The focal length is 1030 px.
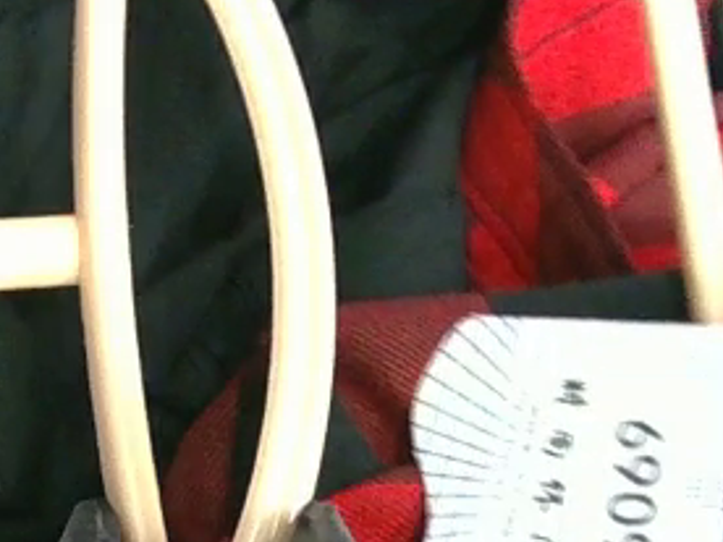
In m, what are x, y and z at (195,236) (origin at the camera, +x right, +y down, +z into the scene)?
(-0.029, -0.006, 0.180)

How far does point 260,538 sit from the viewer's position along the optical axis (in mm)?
136

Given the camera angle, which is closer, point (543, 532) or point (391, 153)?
point (543, 532)

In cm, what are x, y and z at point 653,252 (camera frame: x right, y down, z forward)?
(5.5, -0.3, 20.8)

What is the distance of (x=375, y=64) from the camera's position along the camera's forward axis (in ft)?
0.713

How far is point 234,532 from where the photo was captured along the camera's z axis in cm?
14.3

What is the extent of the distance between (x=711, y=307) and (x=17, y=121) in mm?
112

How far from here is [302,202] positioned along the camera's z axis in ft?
0.501

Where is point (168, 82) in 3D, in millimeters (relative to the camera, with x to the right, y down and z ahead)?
(-33, -32, 178)

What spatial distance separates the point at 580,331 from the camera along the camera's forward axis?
0.511 feet

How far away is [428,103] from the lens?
213mm

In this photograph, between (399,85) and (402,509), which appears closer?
(402,509)

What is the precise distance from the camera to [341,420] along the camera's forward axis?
15.5 cm

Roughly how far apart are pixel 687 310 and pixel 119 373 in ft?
0.281

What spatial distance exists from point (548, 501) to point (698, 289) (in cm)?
4.1

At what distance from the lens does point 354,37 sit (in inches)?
8.49

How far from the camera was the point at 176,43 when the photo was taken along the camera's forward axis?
179 millimetres

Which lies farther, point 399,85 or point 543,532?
point 399,85

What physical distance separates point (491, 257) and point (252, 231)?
50mm

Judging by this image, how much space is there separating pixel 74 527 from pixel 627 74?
0.543 ft

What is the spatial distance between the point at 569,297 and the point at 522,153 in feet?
0.159
